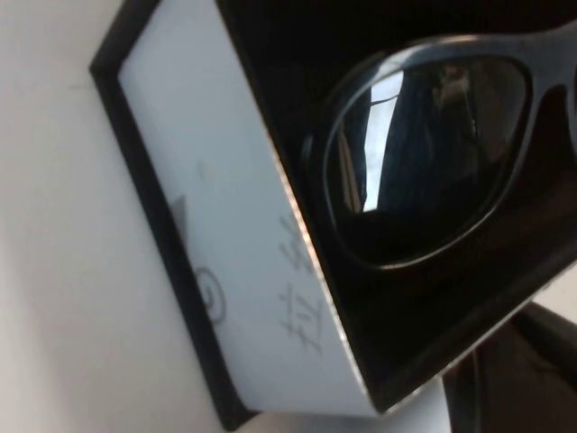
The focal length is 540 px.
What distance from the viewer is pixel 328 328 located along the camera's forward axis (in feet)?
0.212

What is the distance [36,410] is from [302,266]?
0.044 meters

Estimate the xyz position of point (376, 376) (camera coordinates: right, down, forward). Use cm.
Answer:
(1.1, 1.8, 6.5)

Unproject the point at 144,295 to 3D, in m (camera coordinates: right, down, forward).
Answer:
(-0.022, 0.011, 0.087)

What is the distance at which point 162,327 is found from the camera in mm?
87

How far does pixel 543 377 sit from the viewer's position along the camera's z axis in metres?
0.080

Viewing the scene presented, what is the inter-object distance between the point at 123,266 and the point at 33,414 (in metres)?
0.024

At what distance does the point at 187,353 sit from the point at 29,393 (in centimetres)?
2.3

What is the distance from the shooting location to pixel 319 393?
7.0cm

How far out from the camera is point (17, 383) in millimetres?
77

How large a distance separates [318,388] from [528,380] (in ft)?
0.106

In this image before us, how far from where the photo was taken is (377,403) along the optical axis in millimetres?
63

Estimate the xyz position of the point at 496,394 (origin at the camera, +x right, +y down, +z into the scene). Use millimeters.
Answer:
(29, 23, 75)

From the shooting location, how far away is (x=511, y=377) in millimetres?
80

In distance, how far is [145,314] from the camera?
8.6 cm

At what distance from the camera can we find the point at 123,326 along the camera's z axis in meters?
0.084
